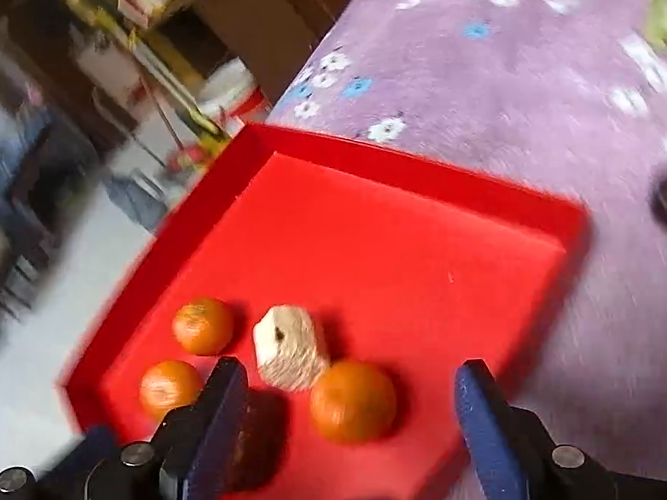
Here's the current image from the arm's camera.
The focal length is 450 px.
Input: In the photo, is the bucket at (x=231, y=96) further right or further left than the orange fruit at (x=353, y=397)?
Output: left
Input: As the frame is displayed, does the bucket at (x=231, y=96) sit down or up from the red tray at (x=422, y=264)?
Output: up
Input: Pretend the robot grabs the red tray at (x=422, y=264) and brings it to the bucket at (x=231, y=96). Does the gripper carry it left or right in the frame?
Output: left
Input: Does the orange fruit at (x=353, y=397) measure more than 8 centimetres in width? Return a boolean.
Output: False
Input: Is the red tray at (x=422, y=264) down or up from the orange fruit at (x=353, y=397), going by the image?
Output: up
